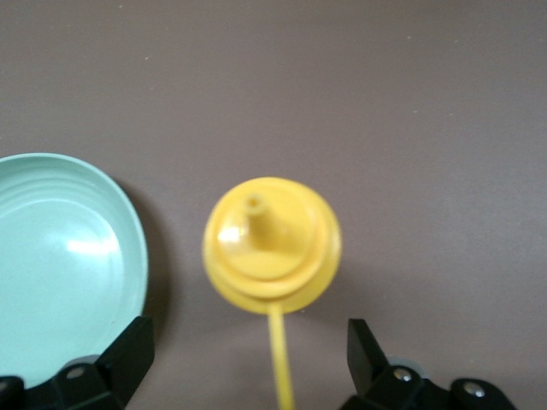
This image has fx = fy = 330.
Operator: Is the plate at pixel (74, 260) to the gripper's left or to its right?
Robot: left
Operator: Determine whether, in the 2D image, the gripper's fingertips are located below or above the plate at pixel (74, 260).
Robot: below
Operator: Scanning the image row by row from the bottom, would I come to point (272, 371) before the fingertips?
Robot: yes
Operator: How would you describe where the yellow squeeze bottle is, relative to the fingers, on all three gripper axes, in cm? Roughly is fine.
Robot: right: 1, then up: 6, then back: 6
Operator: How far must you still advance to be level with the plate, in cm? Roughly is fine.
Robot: 9
